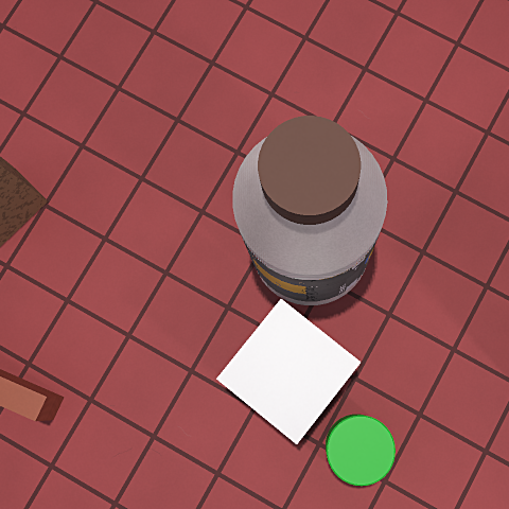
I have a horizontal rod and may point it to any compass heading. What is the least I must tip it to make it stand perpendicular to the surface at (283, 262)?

26 degrees

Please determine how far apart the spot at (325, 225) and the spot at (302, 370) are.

3.3 inches

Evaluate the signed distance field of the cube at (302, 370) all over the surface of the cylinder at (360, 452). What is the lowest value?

0.3 inches

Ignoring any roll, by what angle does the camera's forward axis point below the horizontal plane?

79 degrees

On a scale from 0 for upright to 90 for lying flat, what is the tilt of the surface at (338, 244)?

27 degrees

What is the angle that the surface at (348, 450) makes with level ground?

0 degrees

